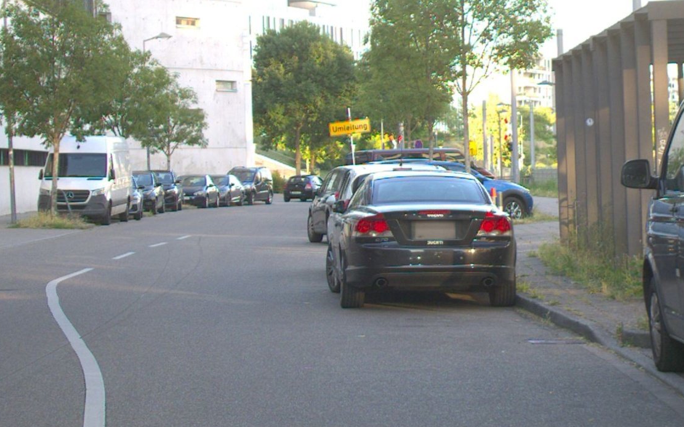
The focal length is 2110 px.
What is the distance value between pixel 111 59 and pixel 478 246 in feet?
118

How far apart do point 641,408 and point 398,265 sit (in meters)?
8.24

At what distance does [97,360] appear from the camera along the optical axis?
1629cm

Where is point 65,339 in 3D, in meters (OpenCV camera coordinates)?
(-2.36, 1.07, 18.14)

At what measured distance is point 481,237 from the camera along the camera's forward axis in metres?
20.8

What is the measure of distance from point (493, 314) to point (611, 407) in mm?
8051

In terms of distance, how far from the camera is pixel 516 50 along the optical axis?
141 ft

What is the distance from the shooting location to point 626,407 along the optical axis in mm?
12716

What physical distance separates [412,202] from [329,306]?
1.67 m

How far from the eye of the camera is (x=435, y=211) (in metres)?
20.8

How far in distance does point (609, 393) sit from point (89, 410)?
330 cm

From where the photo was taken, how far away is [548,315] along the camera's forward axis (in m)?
20.3

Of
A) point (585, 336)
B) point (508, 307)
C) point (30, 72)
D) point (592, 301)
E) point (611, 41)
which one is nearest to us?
point (585, 336)

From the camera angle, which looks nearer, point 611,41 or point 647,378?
point 647,378

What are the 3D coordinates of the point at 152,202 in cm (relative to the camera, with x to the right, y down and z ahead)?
(-595, -34, 6652)

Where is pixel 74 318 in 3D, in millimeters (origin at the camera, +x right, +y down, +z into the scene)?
(-2576, 1005, 20379)

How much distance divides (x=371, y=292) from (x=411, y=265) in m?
0.91

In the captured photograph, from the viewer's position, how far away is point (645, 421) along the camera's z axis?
473 inches

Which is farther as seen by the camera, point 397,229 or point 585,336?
point 397,229

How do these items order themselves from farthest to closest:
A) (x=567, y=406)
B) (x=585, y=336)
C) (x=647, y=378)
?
(x=585, y=336)
(x=647, y=378)
(x=567, y=406)

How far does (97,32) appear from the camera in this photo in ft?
182

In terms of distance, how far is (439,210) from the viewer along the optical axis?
68.7 ft
